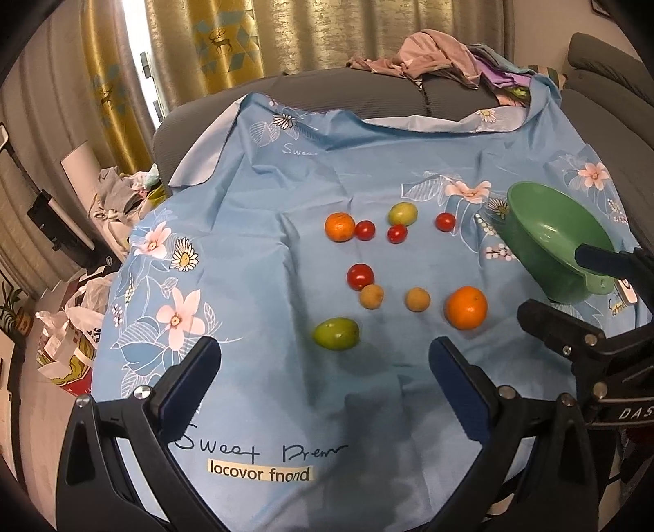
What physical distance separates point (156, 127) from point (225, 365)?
40.02 inches

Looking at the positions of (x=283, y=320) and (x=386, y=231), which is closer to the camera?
(x=283, y=320)

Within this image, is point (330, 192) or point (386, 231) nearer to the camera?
point (386, 231)

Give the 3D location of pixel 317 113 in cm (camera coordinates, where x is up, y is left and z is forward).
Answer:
(35.8, 2.3, 50.3)

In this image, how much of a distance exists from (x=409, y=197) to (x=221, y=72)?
0.889m

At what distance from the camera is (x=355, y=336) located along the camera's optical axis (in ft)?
0.755

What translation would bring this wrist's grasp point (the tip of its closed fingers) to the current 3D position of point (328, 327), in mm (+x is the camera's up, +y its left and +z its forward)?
(-21, -1, 98)

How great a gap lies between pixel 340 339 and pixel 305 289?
9.0 centimetres

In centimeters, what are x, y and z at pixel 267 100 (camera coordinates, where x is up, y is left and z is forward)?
(38.4, 13.9, 47.4)

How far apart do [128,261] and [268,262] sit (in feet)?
0.924

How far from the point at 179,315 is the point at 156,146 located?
0.524 meters

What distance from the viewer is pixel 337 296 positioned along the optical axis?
0.937ft

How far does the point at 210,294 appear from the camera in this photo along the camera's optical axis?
29.7cm

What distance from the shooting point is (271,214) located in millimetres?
345

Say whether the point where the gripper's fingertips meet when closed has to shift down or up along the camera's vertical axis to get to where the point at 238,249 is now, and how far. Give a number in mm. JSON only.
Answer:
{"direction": "up", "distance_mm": 60}

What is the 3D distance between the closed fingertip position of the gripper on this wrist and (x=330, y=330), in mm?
99

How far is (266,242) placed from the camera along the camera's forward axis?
31.3 centimetres

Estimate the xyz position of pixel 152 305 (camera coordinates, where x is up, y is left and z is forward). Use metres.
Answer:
(-0.054, 0.252, 0.293)

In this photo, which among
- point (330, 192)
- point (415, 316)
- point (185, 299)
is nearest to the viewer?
point (415, 316)

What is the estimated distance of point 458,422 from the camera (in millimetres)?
159

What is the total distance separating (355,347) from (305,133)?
1.649 feet

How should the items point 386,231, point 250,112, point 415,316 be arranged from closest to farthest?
point 415,316
point 386,231
point 250,112

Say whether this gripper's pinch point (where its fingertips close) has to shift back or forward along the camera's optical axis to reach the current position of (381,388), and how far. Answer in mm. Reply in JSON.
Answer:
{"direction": "forward", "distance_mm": 48}

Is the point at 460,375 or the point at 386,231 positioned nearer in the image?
the point at 460,375

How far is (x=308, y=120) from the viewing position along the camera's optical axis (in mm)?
492

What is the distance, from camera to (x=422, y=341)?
23.3 centimetres

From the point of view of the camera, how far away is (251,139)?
501 millimetres
